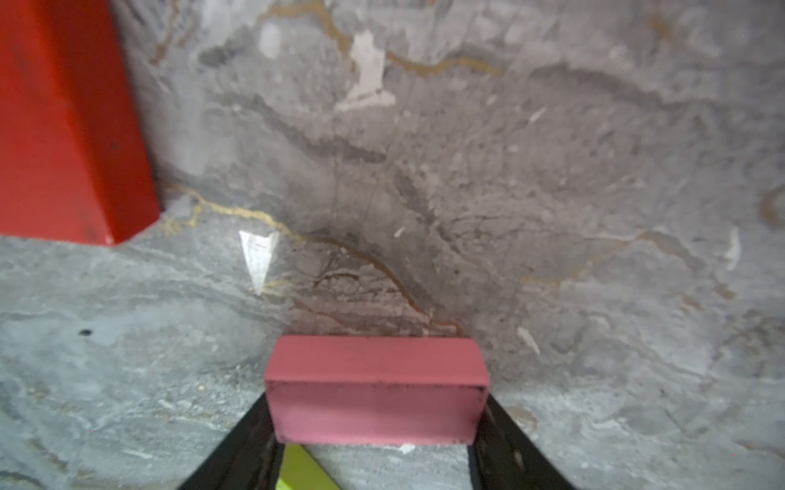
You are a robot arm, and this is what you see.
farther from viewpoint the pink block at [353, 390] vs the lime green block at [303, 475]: the lime green block
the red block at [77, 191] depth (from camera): 0.051 metres
